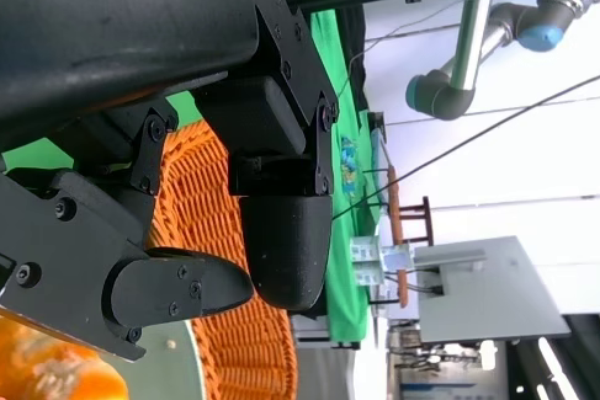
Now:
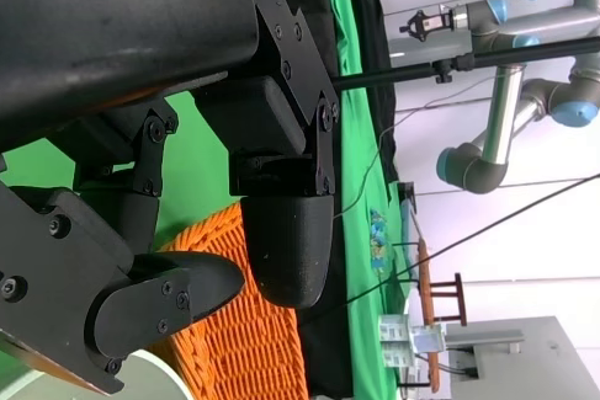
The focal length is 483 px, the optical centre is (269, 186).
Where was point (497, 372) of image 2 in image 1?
[461, 289]
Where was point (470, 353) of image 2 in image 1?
[436, 273]
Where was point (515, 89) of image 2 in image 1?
[484, 14]
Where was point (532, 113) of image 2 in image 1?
[500, 39]
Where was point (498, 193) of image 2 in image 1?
[465, 121]
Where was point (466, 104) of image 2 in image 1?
[435, 30]
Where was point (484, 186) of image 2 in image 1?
[452, 113]
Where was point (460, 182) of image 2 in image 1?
[428, 110]
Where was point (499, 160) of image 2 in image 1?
[466, 86]
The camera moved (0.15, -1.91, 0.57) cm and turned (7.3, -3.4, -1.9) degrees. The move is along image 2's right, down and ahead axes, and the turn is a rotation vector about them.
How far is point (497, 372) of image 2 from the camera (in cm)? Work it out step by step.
Same point in image 1: (461, 289)
Lens distortion: small
Corrected for the turn = (461, 289) rotated by (-7.3, 3.4, 1.9) degrees = (498, 367)
Disparity in y = 367 - 372 = -5 px, too small to triangulate
Depth ~ 130.4 cm
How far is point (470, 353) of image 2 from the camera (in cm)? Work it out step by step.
Same point in image 1: (436, 273)
Lens distortion: small
Corrected for the turn = (436, 273) rotated by (-7.3, 3.4, 1.9) degrees = (471, 348)
Disparity in y = 348 - 353 = -5 px, too small to triangulate
Depth ~ 141.9 cm
